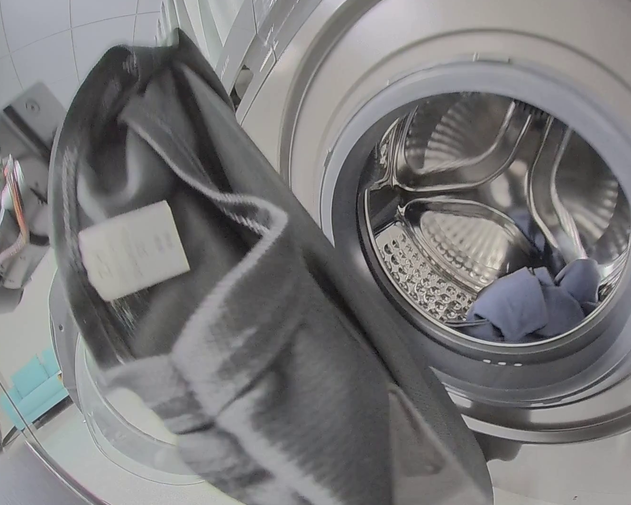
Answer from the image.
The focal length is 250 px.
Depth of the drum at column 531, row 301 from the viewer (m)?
about 0.235m

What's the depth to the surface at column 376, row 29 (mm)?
about 136mm

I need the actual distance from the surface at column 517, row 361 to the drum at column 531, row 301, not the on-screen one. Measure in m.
about 0.083m

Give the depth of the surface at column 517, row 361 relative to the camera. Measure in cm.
about 20.7cm

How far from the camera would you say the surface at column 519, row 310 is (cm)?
about 24.5cm

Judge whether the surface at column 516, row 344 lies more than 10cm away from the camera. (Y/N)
Y

